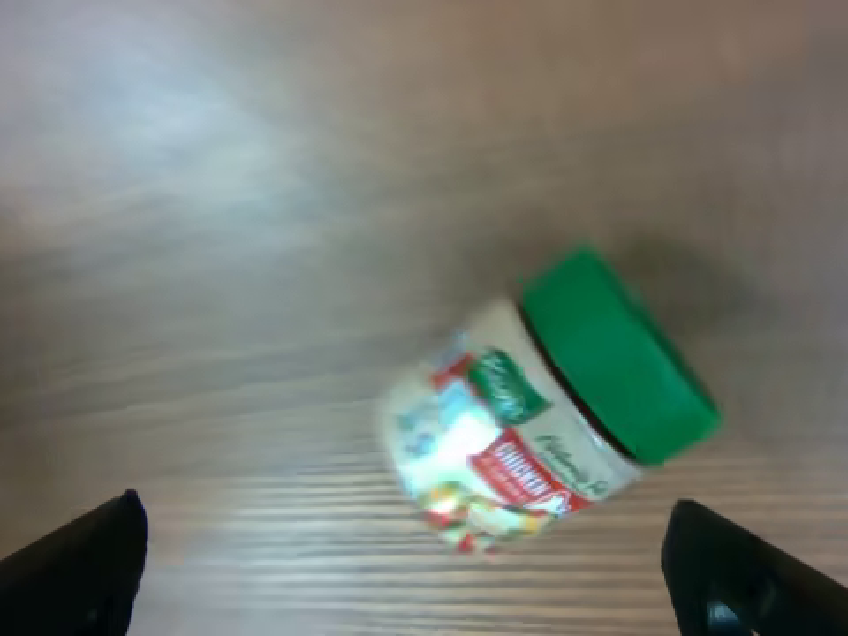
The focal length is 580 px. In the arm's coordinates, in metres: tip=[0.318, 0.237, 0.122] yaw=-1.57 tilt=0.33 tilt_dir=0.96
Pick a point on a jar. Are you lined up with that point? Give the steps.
Jar: pixel (557, 403)
Where the gripper would land: (465, 398)
Offset right in the image ≈ 0.023 m
Offset up in the image ≈ 0.001 m
Image right, in the arm's axes = (cos(yaw), sin(yaw)) = (cos(-1.57), sin(-1.57)) = (0.001, -1.000)
Image up, in the arm's axes = (-sin(yaw), cos(yaw)) = (1.000, 0.001)
Move = offset right · image right + offset up · image up = 0.023 · (0.001, -1.000) + 0.001 · (1.000, 0.001) = (0.001, -0.023) m
Target = tip + move = (0.318, 0.237) + (0.001, -0.023) = (0.319, 0.214) m
Length of the move = √(0.001² + (-0.023)²) = 0.023 m
Lined up (within 0.02 m)? 0.023 ≥ 0.02, so no
